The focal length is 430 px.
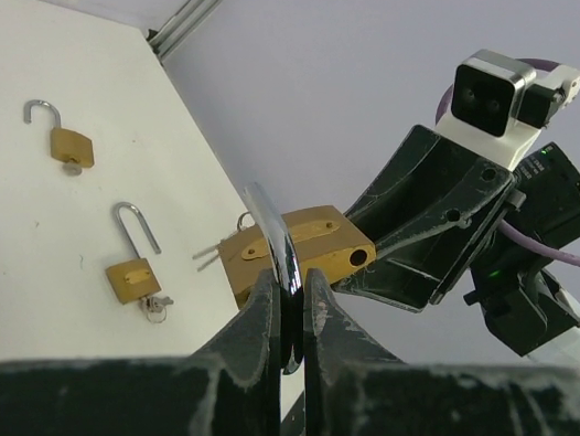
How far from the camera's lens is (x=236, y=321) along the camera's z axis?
0.317ft

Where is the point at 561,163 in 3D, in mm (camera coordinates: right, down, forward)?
(191, -38, 294)

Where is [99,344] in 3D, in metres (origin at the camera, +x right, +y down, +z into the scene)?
(-0.194, 0.130, 0.441)

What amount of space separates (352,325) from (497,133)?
0.215m

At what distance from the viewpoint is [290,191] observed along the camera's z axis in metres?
0.838

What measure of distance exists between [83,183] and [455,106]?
0.440 meters

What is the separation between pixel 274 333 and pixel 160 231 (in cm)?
52.9

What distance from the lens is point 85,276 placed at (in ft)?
1.538

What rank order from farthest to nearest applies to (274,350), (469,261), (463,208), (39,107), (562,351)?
(39,107)
(562,351)
(469,261)
(463,208)
(274,350)

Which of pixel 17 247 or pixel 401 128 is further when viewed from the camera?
pixel 401 128

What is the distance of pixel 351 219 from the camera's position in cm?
24.4

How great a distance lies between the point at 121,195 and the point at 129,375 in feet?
1.893

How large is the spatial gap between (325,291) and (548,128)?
0.680m

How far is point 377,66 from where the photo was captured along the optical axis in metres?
0.730

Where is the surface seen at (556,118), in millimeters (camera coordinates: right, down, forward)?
(408, -152, 644)

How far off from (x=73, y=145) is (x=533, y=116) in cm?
49.2

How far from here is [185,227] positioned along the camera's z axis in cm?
63.7

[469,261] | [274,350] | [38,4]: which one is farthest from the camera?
[38,4]

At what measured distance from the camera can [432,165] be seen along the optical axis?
267 millimetres

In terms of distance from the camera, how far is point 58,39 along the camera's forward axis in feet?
2.053

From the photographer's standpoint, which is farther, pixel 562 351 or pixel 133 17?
pixel 133 17

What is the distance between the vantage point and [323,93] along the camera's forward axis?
77.5cm

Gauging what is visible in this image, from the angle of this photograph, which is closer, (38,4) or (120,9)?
(38,4)
